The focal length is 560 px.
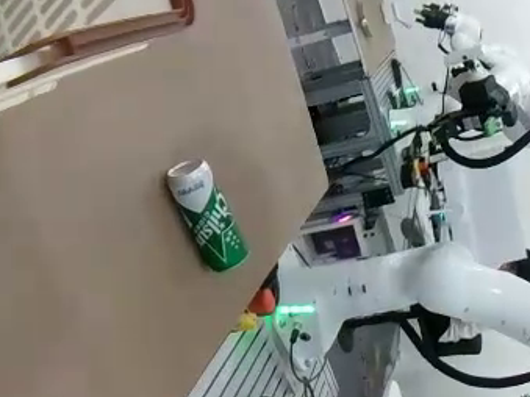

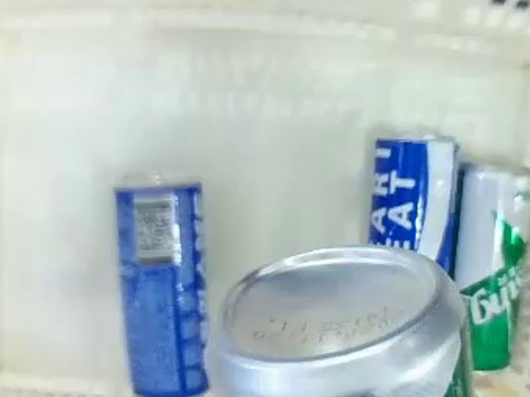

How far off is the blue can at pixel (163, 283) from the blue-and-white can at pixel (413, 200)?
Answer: Looks like 14.9 centimetres.
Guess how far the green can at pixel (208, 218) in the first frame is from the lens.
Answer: The camera is 63.9 centimetres from the green can at pixel (208, 218) in the first frame.
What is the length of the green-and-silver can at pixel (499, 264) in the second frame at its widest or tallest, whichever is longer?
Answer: It comes to about 13.1 centimetres.
